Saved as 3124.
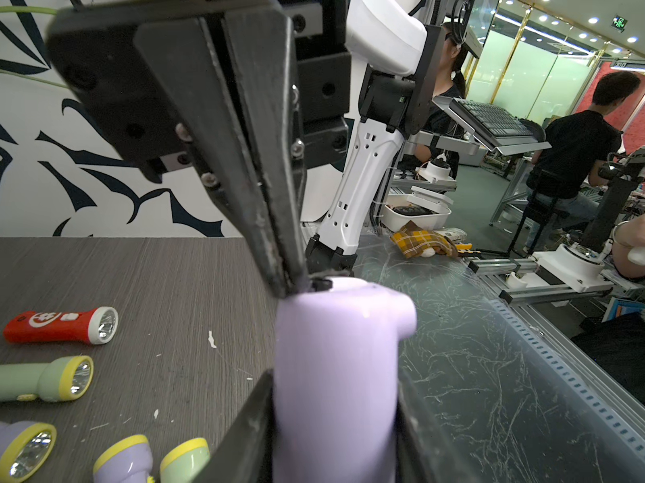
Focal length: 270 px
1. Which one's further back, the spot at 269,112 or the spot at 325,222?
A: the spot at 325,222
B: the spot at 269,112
A
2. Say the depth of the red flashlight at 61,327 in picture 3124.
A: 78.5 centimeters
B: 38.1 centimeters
B
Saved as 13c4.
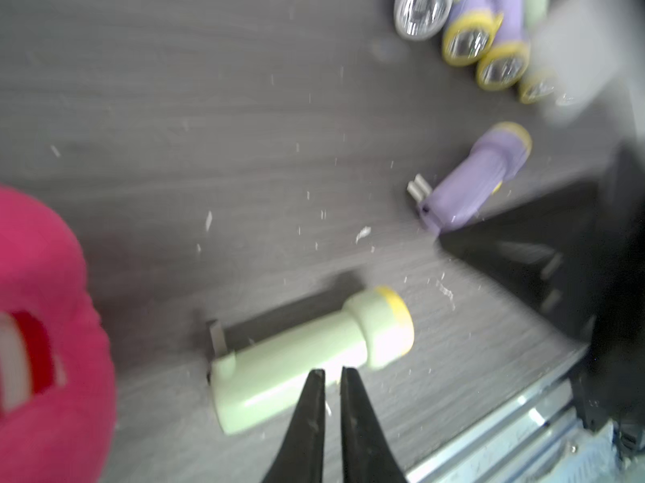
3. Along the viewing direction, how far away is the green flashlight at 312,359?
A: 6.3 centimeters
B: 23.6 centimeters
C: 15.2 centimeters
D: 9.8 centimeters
C
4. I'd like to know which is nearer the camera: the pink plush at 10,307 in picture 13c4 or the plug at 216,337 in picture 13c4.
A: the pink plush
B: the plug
A
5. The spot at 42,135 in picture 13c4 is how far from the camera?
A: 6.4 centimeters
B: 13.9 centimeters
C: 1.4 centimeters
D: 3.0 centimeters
B
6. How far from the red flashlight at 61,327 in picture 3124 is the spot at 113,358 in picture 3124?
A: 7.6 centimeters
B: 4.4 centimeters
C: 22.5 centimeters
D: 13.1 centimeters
A
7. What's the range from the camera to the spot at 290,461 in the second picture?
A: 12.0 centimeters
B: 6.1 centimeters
B
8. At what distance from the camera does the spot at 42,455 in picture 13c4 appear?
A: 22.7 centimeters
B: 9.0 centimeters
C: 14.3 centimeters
B
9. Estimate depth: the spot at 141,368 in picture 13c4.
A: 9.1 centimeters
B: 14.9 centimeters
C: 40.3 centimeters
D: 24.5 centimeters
B
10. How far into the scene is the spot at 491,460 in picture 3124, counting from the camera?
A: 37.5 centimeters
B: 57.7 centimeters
A
